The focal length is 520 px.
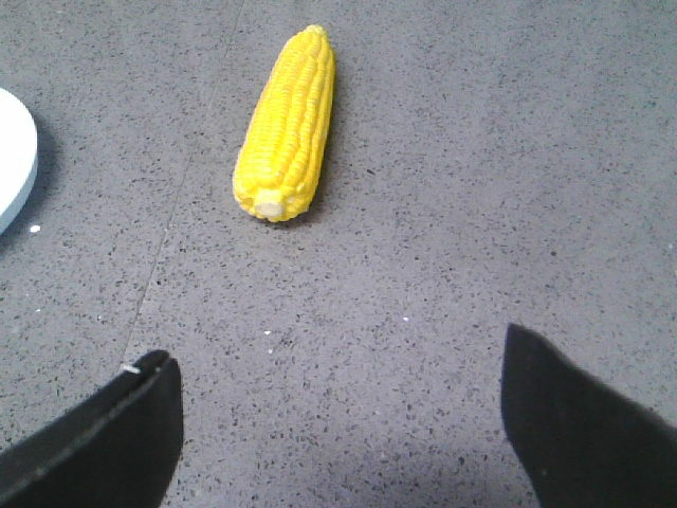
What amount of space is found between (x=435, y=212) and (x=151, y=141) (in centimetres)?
20.1

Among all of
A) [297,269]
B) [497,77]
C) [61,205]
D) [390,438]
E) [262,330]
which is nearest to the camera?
[390,438]

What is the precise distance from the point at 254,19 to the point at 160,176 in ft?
0.612

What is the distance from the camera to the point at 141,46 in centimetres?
42.6

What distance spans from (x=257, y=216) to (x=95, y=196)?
110 millimetres

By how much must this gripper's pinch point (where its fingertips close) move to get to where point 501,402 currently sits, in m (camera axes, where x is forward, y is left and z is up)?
(0.004, -0.035, -0.005)

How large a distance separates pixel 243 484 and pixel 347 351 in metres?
0.080

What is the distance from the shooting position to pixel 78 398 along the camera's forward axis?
262 millimetres

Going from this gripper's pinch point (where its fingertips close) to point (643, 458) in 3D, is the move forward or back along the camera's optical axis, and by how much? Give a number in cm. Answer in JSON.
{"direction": "back", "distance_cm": 4.7}

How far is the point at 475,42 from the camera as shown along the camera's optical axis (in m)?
0.435

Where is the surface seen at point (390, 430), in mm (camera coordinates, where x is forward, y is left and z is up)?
(255, -27, -92)

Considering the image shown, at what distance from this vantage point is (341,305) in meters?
0.294

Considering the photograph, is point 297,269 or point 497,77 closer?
point 297,269

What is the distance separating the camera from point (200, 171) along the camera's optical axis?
350 millimetres

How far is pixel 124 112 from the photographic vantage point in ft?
1.248

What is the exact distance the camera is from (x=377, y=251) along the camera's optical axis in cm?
31.5

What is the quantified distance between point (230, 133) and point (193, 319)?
14.6cm

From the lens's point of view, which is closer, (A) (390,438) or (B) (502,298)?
(A) (390,438)

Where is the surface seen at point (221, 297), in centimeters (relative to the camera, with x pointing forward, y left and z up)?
(29.6, 6.4, -3.2)

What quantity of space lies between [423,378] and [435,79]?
0.793 feet

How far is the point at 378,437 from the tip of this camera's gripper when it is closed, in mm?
152

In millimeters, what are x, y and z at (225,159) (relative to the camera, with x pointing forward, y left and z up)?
(358, 75, 56)

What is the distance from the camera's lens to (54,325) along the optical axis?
285 millimetres

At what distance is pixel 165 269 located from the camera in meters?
0.306

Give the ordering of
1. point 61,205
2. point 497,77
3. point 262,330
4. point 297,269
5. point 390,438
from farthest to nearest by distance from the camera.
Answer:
point 497,77 > point 61,205 > point 297,269 > point 262,330 > point 390,438

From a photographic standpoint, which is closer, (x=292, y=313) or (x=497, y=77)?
(x=292, y=313)

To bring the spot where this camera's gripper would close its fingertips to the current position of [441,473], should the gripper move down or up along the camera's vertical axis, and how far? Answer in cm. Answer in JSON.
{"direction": "down", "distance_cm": 7.6}
